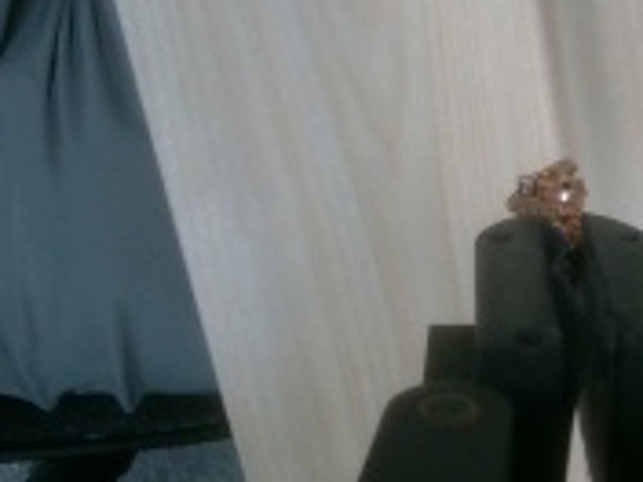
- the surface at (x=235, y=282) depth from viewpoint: 9.0 inches
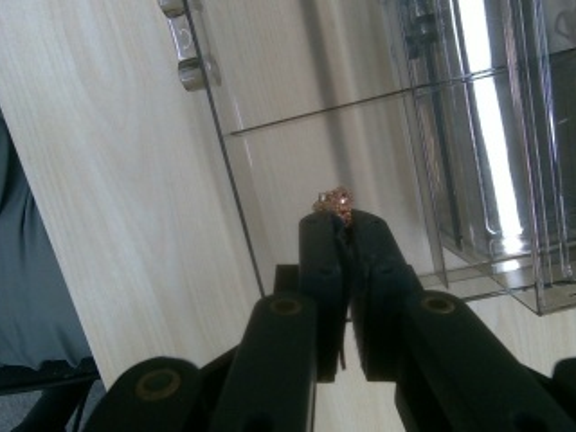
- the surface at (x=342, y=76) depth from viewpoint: 8.2 inches
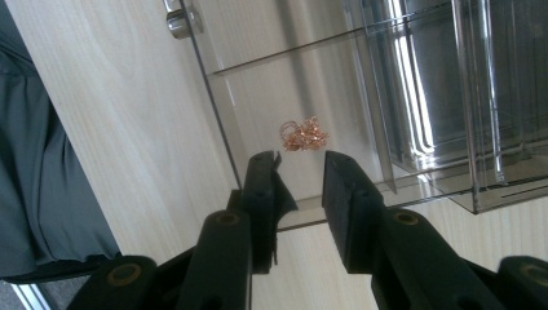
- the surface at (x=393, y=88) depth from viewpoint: 7.9 inches
